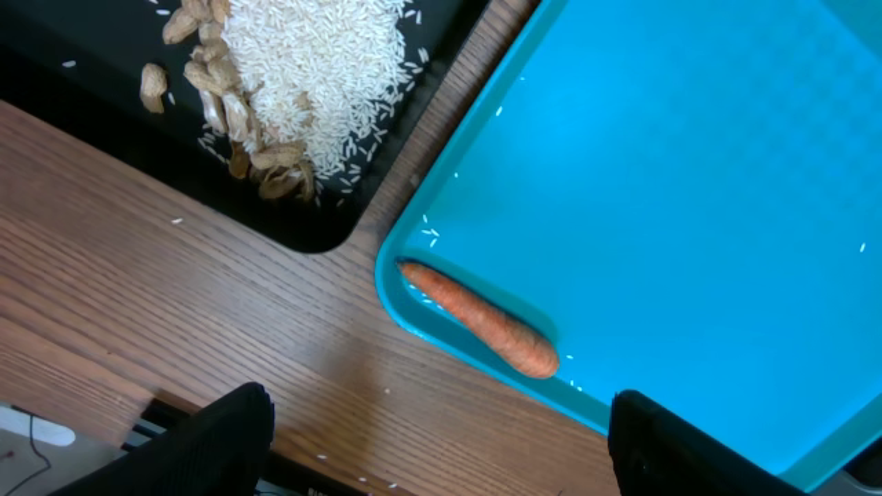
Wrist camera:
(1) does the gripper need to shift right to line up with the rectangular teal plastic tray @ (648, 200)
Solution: yes
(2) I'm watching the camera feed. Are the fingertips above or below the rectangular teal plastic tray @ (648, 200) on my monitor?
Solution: below
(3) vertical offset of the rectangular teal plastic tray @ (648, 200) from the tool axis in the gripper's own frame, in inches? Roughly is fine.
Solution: down by 1
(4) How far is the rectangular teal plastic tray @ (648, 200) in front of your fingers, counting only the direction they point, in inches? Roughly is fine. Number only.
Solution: 8
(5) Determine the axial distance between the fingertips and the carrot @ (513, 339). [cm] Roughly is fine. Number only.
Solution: 16
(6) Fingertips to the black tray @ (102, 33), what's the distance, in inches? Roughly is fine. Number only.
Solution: 10
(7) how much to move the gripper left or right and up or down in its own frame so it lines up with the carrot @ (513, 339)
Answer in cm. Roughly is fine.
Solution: right by 5, down by 11
